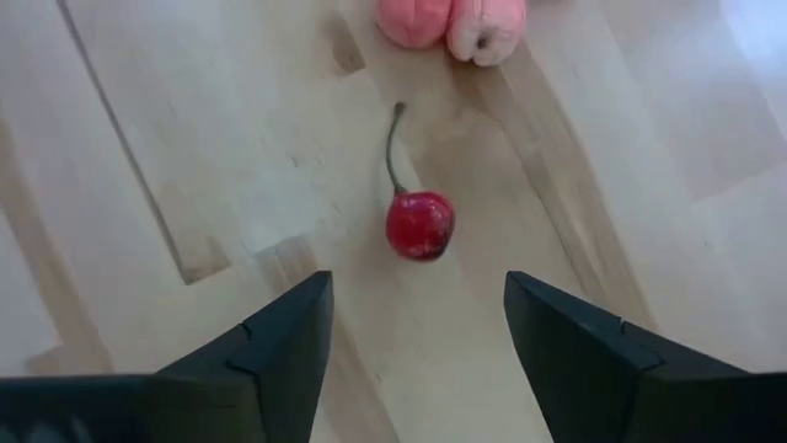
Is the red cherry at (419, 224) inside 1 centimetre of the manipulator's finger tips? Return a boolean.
False
